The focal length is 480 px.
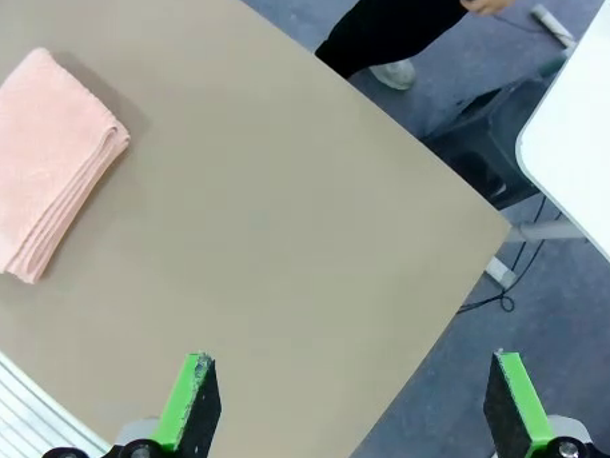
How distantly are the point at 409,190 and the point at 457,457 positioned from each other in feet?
4.47

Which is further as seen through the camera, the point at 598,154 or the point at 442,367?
the point at 442,367

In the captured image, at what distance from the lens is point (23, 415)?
27.68 inches

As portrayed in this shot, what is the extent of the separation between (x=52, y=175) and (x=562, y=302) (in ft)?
5.78

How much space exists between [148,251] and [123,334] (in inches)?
4.55

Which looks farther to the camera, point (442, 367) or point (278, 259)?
point (442, 367)

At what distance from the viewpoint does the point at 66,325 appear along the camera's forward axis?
1.940 ft

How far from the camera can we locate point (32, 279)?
0.56m

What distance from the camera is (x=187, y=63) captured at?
63.1 centimetres

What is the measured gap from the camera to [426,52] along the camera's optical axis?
164.6 cm

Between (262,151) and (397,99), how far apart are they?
1.10 m

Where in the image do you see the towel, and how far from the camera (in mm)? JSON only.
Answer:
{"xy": [31, 160], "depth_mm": 542}

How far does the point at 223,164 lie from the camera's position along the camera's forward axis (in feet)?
2.07

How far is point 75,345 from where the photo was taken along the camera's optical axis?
0.59 meters

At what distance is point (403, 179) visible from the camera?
661 mm

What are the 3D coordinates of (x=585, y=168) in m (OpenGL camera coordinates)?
(0.468, 0.104, -0.712)

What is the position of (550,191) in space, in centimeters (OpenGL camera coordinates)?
(39.2, 6.2, -70.3)

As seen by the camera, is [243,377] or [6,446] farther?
[6,446]
